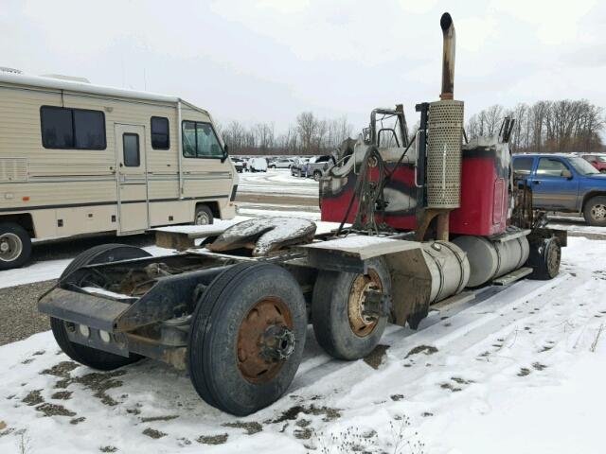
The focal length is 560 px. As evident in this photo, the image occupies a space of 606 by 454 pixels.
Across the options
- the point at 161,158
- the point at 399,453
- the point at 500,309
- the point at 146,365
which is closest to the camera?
the point at 399,453

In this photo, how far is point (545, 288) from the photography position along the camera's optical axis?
7641 millimetres

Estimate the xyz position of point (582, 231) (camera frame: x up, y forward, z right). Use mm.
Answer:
(-102, 13469, 6720)

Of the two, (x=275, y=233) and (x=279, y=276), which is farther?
(x=275, y=233)

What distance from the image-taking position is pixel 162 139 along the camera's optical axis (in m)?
11.2

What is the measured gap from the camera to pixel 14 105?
884 cm

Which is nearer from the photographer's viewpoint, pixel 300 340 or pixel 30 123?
pixel 300 340

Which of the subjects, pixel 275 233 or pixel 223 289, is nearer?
pixel 223 289

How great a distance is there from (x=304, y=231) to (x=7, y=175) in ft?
19.4

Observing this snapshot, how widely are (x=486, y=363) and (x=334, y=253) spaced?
1663 millimetres

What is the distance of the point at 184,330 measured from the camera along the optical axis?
142 inches

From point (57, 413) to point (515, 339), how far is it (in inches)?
158

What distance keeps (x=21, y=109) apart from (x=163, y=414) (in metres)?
6.99

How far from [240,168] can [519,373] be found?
51809 millimetres

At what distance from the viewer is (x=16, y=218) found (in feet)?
30.2

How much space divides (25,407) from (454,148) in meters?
4.71

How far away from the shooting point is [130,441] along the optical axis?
343 centimetres

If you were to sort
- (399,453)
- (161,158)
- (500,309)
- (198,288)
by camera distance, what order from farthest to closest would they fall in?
(161,158), (500,309), (198,288), (399,453)

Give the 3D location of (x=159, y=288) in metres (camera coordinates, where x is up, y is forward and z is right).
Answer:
(-0.40, 3.65, -0.93)

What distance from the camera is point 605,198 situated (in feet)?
47.5

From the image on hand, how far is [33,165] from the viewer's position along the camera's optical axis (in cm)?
912

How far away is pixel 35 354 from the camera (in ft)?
16.3

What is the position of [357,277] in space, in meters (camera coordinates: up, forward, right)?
(-0.43, 4.80, 0.47)
